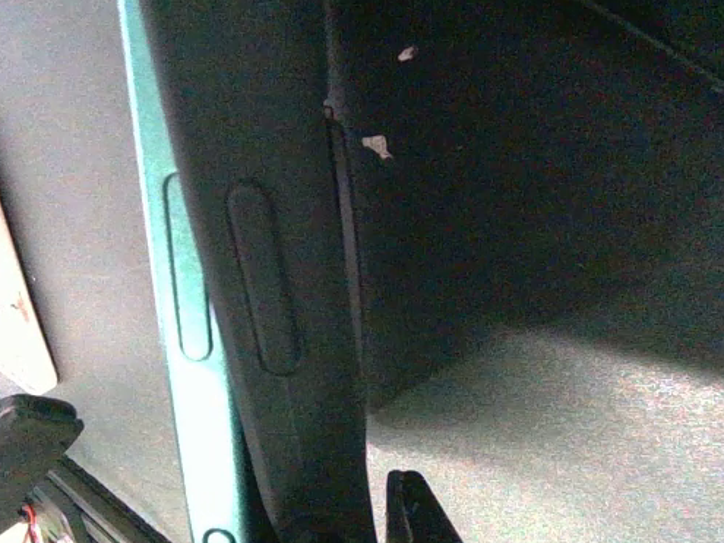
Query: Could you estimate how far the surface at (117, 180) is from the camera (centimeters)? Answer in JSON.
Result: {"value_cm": 17.6}
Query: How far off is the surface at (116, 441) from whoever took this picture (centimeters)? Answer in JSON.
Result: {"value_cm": 27.4}
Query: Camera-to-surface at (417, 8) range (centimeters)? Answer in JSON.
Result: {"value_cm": 9.7}
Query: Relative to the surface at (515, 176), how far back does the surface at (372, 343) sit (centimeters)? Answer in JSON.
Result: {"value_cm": 3.7}
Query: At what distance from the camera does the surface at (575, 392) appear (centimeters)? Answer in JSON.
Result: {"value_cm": 10.6}
